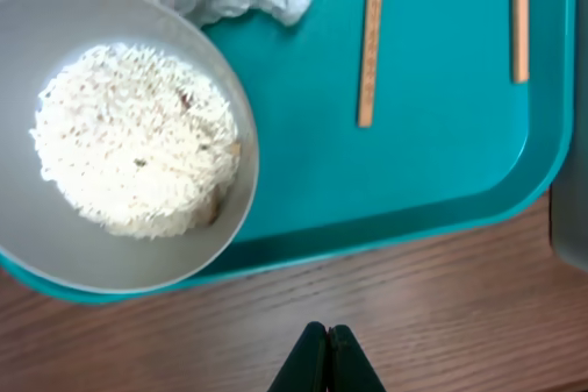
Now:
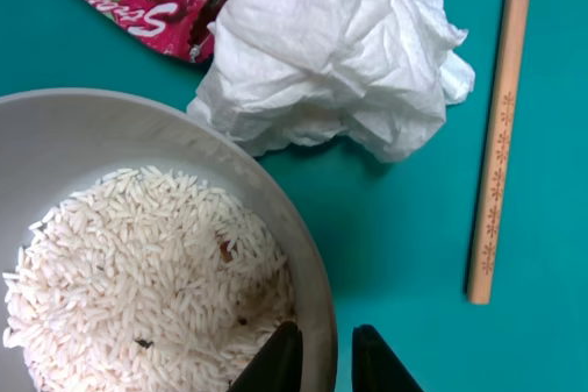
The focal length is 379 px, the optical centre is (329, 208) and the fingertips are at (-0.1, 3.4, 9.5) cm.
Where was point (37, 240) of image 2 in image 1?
[46, 104]
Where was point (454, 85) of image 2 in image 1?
out of view
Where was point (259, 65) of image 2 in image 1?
out of view
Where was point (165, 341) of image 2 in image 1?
[154, 161]
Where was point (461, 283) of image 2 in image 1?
[353, 113]
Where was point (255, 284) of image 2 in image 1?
[208, 123]
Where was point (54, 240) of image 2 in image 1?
[59, 103]
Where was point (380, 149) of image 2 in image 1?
[281, 15]
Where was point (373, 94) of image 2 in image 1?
out of view
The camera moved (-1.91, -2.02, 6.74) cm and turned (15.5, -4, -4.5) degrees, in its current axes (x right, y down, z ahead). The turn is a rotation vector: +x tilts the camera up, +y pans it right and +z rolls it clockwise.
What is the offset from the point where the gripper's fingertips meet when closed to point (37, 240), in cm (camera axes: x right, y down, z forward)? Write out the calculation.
Same point in image 1: (46, 104)
Lens distortion: small
Corrected for the turn = (46, 104) rotated by (-15.5, 4, 4.5) degrees = (100, 192)
Parallax in x = 100 - 37 = 63 px
Pixels from centre = 100 - 329 = -229 px
Depth = (focal length * move right - pixels from centre * move ahead) / parallax = (379 * (-1.91) - (-229) * 6.74) / 63 = (-723.89 - (-1543.46)) / 63 = 819.57 / 63 = 13.0 cm
Right of the camera = (x - centre x) * depth / focal length = (37 - 329) * 13.0 / 379 = -10.0 cm
Down from the camera = (y - centre y) * depth / focal length = (240 - 208) * 13.0 / 379 = 1.1 cm
From the fingertips = (right, down, depth) - fingertips = (-10.0, 1.1, 13.0) - (-0.1, 3.4, 9.5) = (-9.9, -2.3, 3.5) cm
Is that point where the fingertips would close? no
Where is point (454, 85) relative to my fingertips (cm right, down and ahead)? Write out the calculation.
Same point in image 1: out of view, so can't triangulate
Estimated depth: about 12.4 cm
Right of the camera = (x - centre x) * depth / focal length = (454 - 329) * 12.4 / 379 = 4.1 cm
Down from the camera = (y - centre y) * depth / focal length = (85 - 208) * 12.4 / 379 = -4.0 cm
From the fingertips = (right, down, depth) - fingertips = (4.1, -4.0, 12.4) - (-0.1, 3.4, 9.5) = (4.2, -7.4, 2.9) cm
Is that point where the fingertips would close? no
